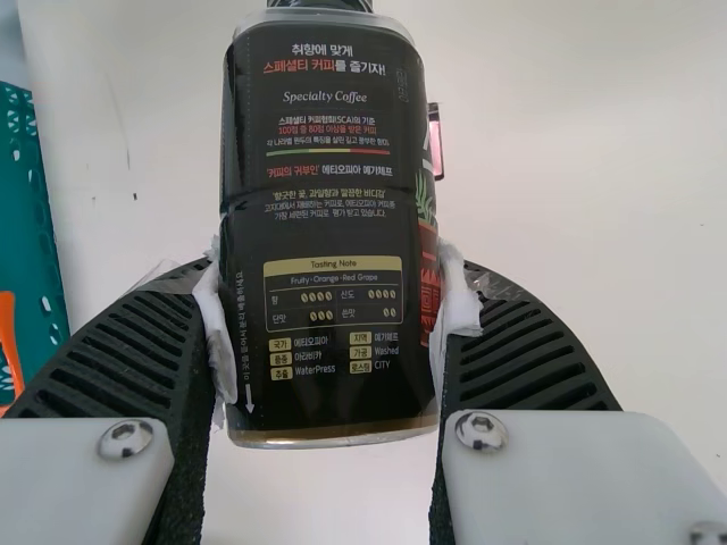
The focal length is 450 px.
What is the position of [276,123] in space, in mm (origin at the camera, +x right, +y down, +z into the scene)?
(-20, -34, 100)

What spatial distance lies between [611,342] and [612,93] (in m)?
0.149

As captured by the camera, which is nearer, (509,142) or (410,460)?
(509,142)

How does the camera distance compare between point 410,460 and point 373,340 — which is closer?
point 373,340

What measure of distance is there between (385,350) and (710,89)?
26.0 centimetres

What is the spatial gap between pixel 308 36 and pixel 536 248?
22.4 centimetres

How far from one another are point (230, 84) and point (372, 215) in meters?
0.048

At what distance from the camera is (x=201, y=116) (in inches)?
14.79

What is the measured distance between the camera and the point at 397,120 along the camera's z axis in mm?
105

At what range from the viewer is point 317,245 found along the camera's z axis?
9.7 cm

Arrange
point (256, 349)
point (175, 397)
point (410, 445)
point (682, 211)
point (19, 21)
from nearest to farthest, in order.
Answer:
point (175, 397)
point (256, 349)
point (682, 211)
point (410, 445)
point (19, 21)

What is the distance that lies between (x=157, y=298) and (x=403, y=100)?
0.240ft

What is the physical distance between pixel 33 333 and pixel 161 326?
0.458 m

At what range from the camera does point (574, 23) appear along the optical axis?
261mm

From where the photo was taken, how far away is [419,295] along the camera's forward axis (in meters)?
0.102

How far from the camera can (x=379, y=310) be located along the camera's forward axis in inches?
3.85

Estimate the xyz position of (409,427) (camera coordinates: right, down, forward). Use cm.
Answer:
(1.0, 3.4, 9.8)

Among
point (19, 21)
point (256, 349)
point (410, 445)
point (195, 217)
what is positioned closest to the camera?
point (256, 349)

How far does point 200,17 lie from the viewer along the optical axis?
363 mm

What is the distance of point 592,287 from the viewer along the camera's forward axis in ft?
0.905

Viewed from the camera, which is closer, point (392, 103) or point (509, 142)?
point (392, 103)

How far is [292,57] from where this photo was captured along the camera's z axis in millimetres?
102

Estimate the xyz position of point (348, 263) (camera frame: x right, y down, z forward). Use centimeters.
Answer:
(-0.4, -0.2, 9.7)
